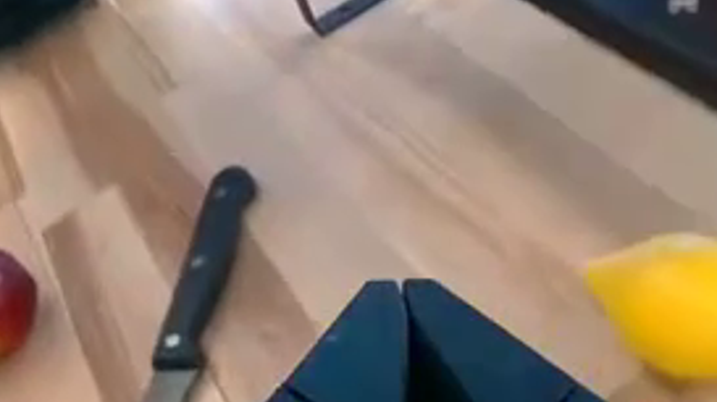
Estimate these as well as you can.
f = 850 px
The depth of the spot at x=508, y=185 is 14 in.
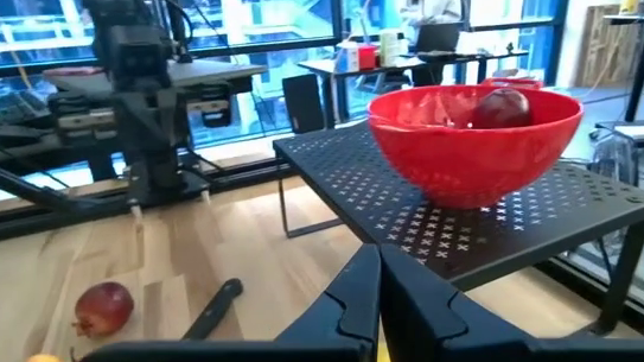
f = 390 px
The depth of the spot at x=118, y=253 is 21 in.
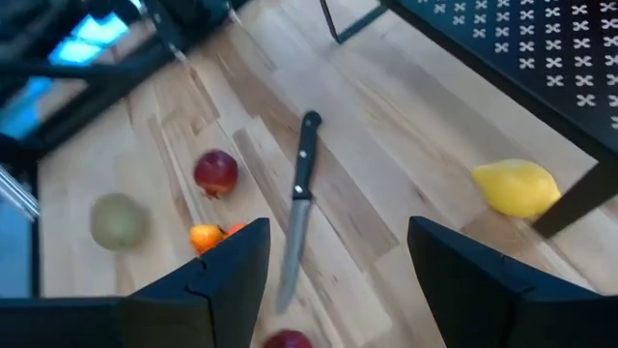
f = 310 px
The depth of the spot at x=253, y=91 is 17 in.
